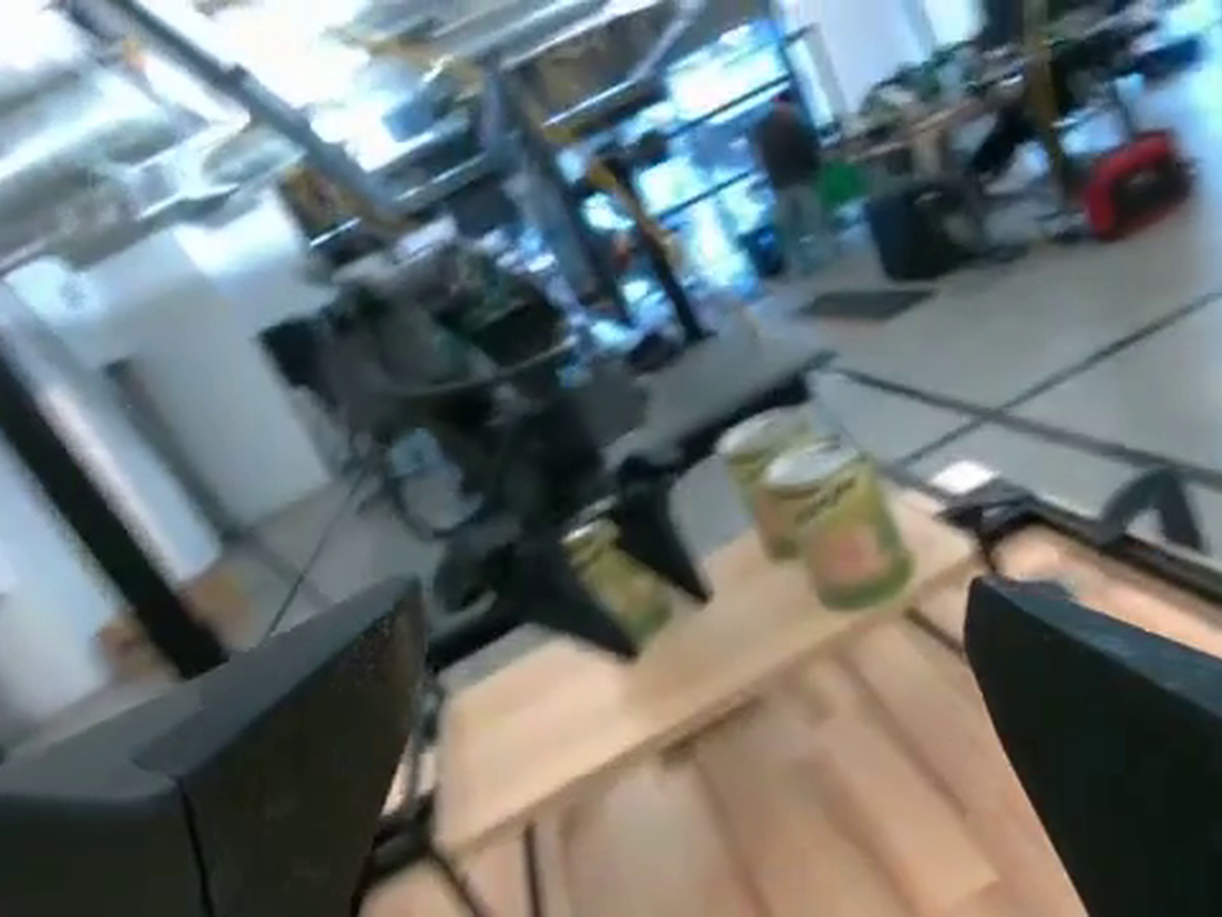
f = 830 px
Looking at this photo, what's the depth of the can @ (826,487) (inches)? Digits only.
20.0
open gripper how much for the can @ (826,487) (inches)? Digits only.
2.4
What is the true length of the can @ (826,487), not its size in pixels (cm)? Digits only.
10.9
